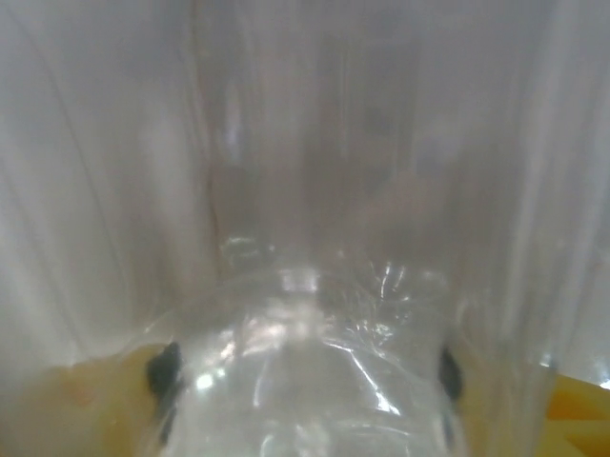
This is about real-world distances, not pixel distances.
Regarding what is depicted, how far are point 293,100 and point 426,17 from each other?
2.6 centimetres

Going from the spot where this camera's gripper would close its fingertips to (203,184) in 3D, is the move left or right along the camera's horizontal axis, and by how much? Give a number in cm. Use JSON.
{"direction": "left", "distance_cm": 2.2}

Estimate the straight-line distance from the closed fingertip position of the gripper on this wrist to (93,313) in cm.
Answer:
5.7

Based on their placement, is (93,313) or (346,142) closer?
(346,142)

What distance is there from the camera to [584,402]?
2.61 inches

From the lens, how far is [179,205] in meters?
0.081

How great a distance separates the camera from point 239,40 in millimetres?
67

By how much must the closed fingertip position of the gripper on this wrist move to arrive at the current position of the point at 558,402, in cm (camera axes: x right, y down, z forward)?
(4.7, -0.1, -2.4)

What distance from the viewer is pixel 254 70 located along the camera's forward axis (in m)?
0.069

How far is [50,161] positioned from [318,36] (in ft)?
0.208

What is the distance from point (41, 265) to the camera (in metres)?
0.093

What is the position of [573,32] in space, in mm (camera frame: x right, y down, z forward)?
(45, -32, 62)

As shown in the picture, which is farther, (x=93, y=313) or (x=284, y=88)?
(x=93, y=313)

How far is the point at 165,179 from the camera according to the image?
79 mm

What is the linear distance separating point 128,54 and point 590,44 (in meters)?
0.082

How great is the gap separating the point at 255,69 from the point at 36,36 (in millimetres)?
44

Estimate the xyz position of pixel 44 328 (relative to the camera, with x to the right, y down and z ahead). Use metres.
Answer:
(-0.070, 0.027, 0.101)

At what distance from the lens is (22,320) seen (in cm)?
10.0

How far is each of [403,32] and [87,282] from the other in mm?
90

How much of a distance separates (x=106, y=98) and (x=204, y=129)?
2.1 centimetres

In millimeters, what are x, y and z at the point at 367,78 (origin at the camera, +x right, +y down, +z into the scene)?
(11, -27, 66)

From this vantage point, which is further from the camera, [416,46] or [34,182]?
[34,182]

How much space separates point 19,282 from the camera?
95 millimetres

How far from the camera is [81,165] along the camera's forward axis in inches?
3.19
